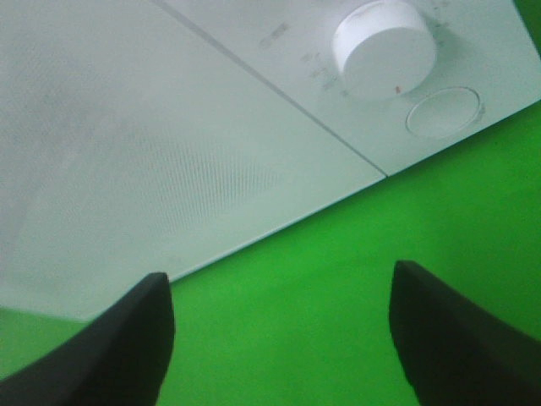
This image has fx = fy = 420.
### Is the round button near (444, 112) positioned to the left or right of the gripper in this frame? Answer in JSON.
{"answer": "right"}

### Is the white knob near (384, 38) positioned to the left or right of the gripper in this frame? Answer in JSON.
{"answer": "right"}

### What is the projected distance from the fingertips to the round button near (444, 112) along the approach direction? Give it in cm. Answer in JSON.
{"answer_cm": 9.5}

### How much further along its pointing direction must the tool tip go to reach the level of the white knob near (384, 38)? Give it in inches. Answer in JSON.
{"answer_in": 2.2}

